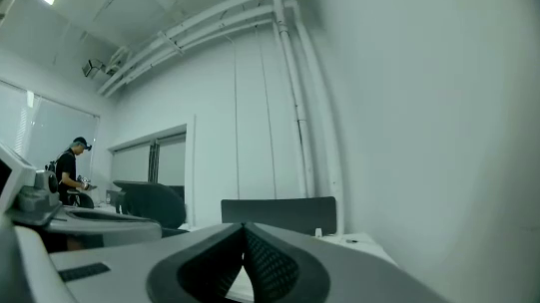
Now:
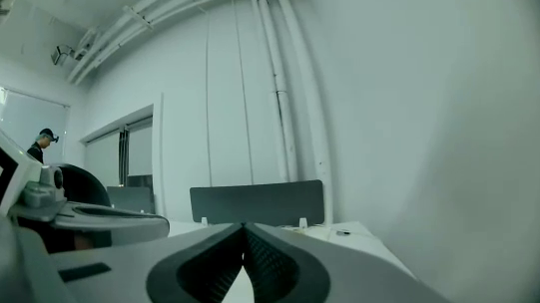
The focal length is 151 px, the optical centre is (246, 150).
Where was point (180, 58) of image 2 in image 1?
[210, 83]
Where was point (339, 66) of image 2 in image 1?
[352, 96]
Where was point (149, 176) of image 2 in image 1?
[180, 187]
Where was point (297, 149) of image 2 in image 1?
[315, 169]
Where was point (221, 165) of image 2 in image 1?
[248, 181]
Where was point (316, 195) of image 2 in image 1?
[330, 210]
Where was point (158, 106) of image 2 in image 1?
[191, 126]
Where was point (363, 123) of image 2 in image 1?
[371, 148]
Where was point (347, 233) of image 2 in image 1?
[355, 241]
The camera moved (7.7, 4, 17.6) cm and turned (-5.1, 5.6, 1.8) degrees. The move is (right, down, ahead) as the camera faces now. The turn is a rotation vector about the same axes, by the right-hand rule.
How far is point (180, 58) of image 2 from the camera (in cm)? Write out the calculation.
Same point in image 1: (210, 83)
Lens distortion: too large to triangulate
Depth by eye ~ 124.0 cm
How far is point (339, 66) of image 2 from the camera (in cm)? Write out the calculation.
Same point in image 1: (352, 96)
Lens distortion: too large to triangulate
Depth by eye ~ 83.8 cm
